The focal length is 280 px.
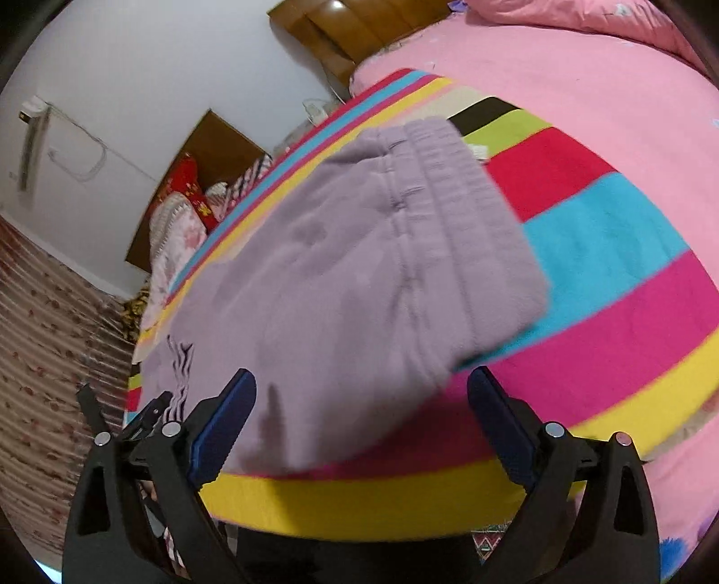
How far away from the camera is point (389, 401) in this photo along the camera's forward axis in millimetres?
130

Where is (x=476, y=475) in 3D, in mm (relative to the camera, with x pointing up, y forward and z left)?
(-80, 97, -51)

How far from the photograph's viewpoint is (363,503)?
0.391 feet

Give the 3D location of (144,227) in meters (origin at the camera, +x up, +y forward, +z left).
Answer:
(0.521, 1.520, 1.604)

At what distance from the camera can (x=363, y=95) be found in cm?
40.2

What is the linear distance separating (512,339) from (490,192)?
86 mm

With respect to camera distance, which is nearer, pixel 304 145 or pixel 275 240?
pixel 275 240

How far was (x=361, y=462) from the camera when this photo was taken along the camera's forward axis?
13.2 centimetres

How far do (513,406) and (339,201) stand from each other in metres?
0.185

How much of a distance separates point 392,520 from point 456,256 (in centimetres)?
14.1

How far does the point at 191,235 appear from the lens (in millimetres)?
1130

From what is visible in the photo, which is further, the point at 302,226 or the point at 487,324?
the point at 302,226

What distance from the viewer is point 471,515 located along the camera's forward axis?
0.088 m

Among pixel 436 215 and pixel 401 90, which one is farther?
pixel 401 90

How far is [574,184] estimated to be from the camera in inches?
4.66

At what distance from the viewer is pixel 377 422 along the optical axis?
0.131 meters

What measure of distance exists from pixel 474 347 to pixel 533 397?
1.45 inches

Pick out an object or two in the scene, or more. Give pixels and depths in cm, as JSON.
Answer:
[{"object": "elastic waistband", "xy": [450, 189], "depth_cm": 15.5}]
